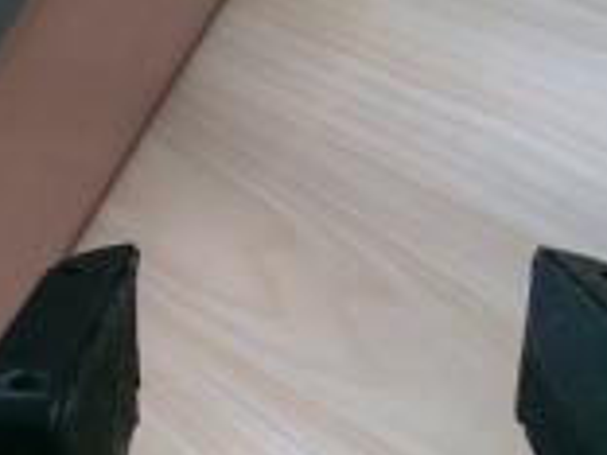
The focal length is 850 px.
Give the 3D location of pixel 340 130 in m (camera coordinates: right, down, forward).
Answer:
(0.011, -0.030, 0.267)

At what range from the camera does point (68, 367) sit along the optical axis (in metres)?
0.073

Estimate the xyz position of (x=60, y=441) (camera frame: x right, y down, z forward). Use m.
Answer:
(-0.020, 0.018, 0.068)

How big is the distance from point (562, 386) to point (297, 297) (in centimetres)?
16.0

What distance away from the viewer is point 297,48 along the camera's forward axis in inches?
11.29

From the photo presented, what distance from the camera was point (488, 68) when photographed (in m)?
0.250

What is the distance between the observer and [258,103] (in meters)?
0.286

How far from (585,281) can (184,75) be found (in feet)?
0.771

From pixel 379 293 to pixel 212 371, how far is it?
0.059 meters

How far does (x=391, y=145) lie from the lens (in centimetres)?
25.6

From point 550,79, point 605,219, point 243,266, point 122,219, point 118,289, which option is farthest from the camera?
point 122,219

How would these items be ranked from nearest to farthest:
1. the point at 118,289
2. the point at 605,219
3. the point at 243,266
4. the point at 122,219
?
1. the point at 118,289
2. the point at 605,219
3. the point at 243,266
4. the point at 122,219

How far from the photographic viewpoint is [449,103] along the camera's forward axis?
0.252 m

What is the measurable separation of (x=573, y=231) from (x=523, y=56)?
0.182ft

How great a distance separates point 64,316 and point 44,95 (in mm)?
195

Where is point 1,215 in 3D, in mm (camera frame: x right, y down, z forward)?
(-98, -4, 268)

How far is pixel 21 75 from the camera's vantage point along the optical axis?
252 millimetres

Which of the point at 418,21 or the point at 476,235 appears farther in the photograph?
the point at 418,21

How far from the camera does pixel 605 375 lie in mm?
86

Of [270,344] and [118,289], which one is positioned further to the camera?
[270,344]

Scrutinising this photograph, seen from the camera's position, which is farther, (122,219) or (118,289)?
(122,219)

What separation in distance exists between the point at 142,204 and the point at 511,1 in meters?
0.138

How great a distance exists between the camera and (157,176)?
0.297 meters
